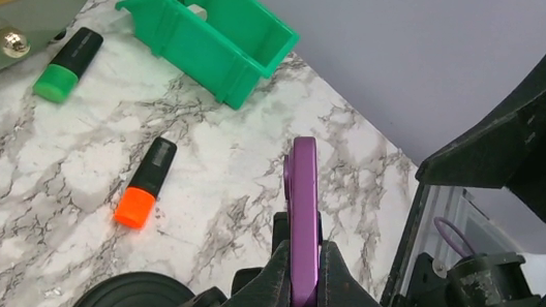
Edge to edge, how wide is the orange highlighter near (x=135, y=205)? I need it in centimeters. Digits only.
2.6
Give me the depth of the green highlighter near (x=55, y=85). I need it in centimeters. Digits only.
37.0
